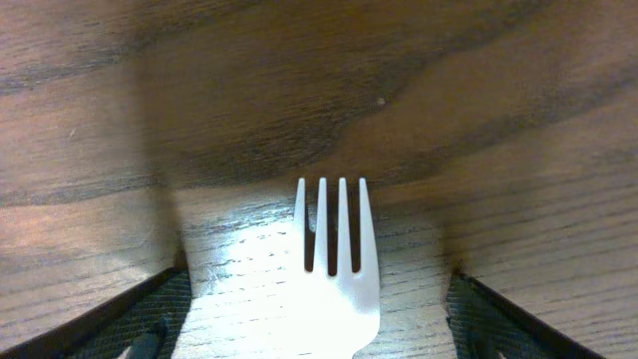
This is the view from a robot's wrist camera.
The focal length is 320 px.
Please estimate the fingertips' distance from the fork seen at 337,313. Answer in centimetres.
1.0 centimetres.
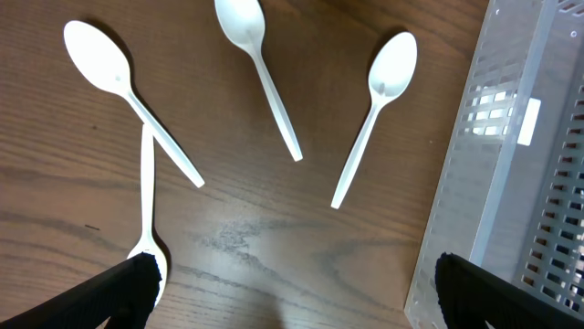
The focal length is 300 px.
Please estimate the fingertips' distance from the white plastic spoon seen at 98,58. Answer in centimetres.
25.6 centimetres.
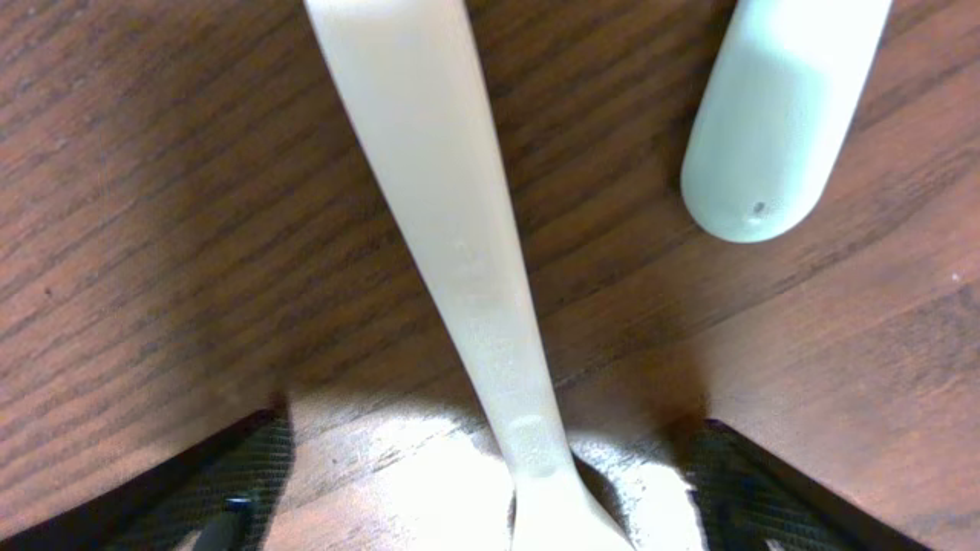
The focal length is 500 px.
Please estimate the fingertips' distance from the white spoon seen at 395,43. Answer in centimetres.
7.3 centimetres.
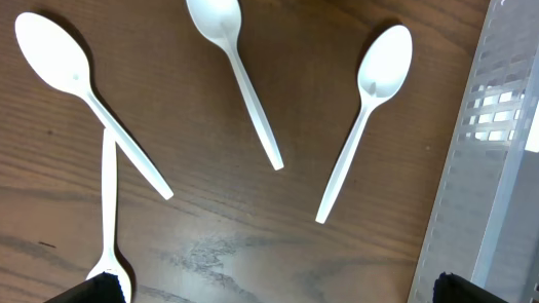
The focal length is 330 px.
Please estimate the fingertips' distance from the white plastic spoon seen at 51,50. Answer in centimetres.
25.8 centimetres.
